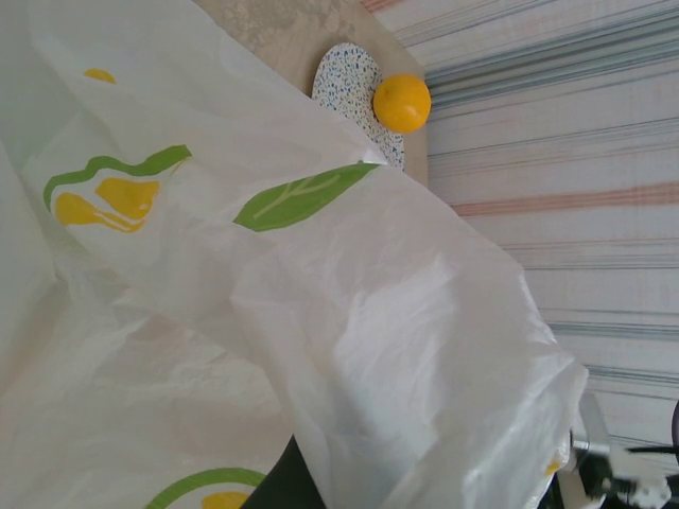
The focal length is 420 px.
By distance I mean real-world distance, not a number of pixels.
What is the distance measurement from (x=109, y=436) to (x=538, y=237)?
73.7 centimetres

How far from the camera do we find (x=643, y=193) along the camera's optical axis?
0.672 meters

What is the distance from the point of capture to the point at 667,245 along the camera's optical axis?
0.657 m

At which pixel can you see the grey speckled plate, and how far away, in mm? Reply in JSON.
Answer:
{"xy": [350, 80], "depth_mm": 540}

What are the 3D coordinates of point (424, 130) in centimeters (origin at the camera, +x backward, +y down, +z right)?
(-78.8, -23.1, 17.1)

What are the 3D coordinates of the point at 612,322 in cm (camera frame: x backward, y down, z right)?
(-69.8, 12.1, 47.3)

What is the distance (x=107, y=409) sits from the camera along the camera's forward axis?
0.757ft

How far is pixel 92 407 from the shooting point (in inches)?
8.89

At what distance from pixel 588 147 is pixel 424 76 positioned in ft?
1.062

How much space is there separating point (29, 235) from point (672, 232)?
82.7 cm

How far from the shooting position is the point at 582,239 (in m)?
0.719

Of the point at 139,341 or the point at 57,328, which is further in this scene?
the point at 139,341

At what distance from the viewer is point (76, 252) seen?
230 mm

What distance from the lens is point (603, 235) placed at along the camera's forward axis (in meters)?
0.703

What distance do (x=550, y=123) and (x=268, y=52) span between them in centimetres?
56.1

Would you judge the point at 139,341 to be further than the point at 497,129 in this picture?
No

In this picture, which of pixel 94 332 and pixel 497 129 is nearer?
pixel 94 332

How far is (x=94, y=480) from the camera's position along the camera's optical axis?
0.218 metres

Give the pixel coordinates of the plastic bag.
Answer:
(424,350)
